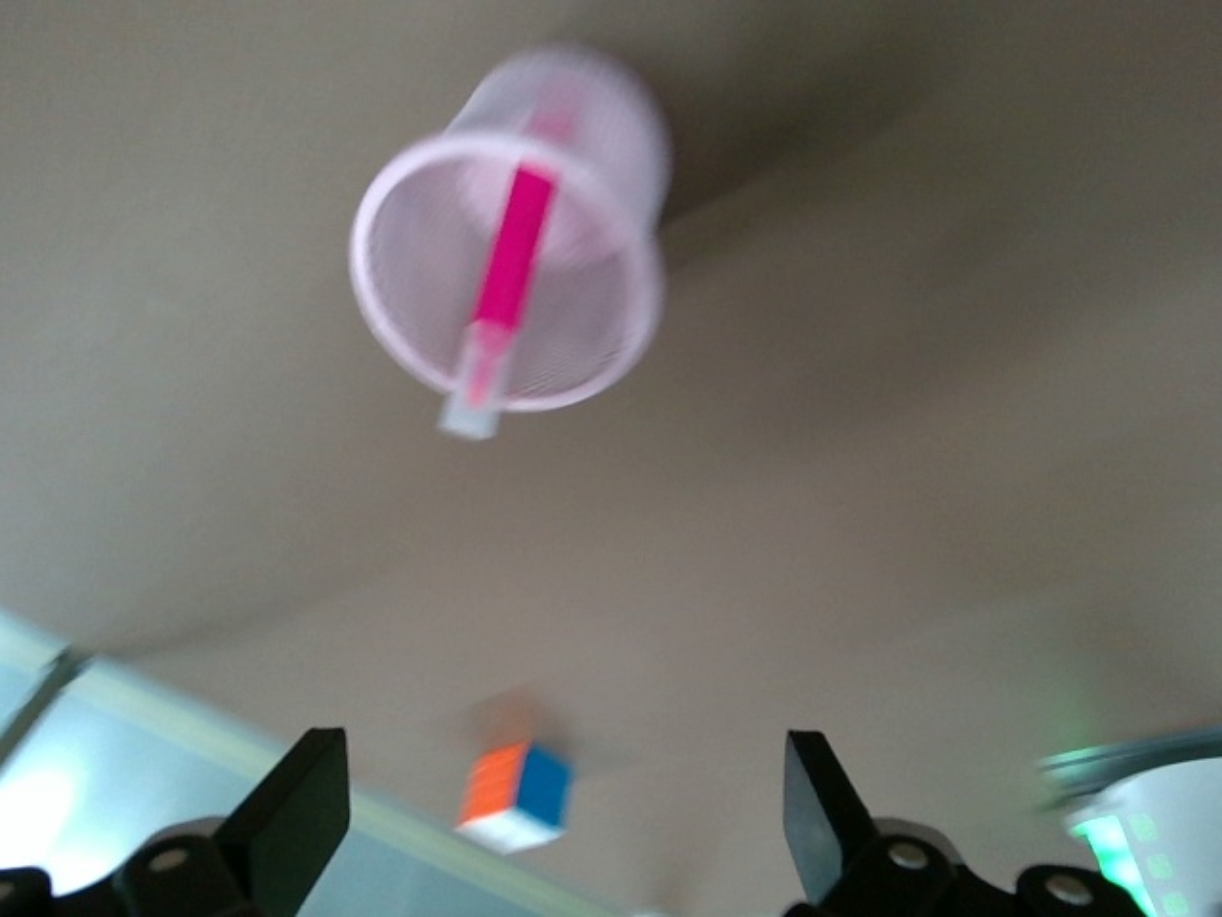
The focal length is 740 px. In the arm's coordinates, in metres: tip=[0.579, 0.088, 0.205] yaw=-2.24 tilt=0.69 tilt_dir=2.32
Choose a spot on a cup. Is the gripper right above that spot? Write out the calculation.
Cup: pixel (590, 174)
Spot straight below the gripper: (648, 271)
Gap right in the image ≈ -0.009 m
Gap up in the image ≈ 0.077 m
Image right, in the arm's axes = (cos(yaw), sin(yaw)) = (cos(-2.24), sin(-2.24)) = (-0.620, -0.784)
Image up, in the arm's axes = (-sin(yaw), cos(yaw)) = (0.784, -0.620)
Move = gap right × image right + gap up × image up = -0.009 × (-0.620, -0.784) + 0.077 × (0.784, -0.620) = (0.066, -0.041) m
Goal = tip + move = (0.579, 0.088) + (0.066, -0.041) = (0.645, 0.047) m
Length of the move = √(0.066² + (-0.041)²) = 0.078 m
Lined up (within 0.02 m)? 0.078 ≥ 0.02, so no
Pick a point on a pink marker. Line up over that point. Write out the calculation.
Pink marker: pixel (510, 270)
Spot straight below the gripper: (648, 271)
Gap right in the image ≈ -0.041 m
Gap up in the image ≈ 0.035 m
Image right, in the arm's axes = (cos(yaw), sin(yaw)) = (cos(-2.24), sin(-2.24)) = (-0.620, -0.784)
Image up, in the arm's axes = (-sin(yaw), cos(yaw)) = (0.784, -0.620)
Move = gap right × image right + gap up × image up = -0.041 × (-0.620, -0.784) + 0.035 × (0.784, -0.620) = (0.053, 0.010) m
Goal = tip + move = (0.579, 0.088) + (0.053, 0.010) = (0.632, 0.098) m
Length of the move = √(0.053² + 0.010²) = 0.054 m
Lined up before the move (within 0.02 m)? 0.054 ≥ 0.02, so no
